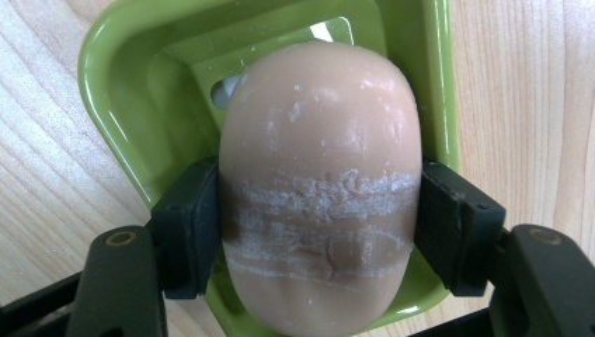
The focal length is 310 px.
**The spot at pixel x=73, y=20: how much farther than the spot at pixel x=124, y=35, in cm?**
2.8 cm

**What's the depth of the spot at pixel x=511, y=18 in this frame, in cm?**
11.4 cm

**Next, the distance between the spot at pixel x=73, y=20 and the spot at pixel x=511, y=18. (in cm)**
15.3 cm

